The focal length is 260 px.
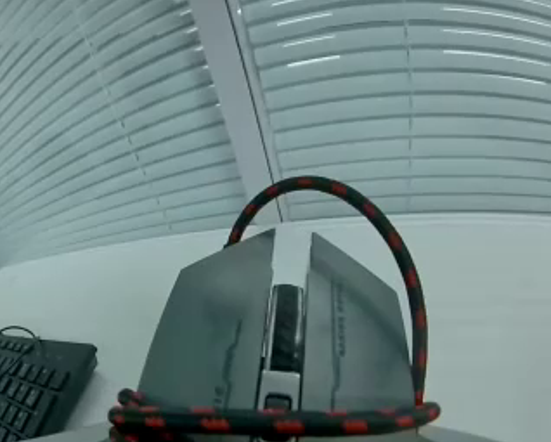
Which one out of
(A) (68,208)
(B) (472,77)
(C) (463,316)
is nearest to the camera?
(C) (463,316)

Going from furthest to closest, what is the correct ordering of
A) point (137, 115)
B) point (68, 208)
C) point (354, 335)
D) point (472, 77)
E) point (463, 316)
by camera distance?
point (68, 208) > point (137, 115) > point (472, 77) > point (463, 316) > point (354, 335)

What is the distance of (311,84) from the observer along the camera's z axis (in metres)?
0.276

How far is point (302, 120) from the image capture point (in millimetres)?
294

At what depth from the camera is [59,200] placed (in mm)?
413

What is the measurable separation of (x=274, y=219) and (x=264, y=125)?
4.64 inches

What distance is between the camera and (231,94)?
11.48 inches

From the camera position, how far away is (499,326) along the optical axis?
0.566ft

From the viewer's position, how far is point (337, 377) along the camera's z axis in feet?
0.207

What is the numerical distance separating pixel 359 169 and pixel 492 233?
0.189 meters

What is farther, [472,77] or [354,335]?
[472,77]

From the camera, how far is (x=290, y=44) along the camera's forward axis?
10.14 inches

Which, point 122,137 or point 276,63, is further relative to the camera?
point 122,137

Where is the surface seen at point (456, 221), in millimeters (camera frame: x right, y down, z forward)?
(234, -9, 308)

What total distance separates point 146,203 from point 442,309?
41.0 cm

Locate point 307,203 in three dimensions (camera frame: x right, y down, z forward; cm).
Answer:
(4.0, -2.2, 33.5)

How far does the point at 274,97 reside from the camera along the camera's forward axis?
0.928 feet

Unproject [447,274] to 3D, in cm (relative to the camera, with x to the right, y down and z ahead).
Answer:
(17.8, 4.8, 23.9)

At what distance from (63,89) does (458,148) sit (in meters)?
0.520

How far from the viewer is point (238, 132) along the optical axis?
31.1 cm

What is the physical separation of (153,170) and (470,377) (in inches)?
16.71

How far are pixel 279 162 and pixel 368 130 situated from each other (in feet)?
0.351

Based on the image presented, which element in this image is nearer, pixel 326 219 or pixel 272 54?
pixel 272 54
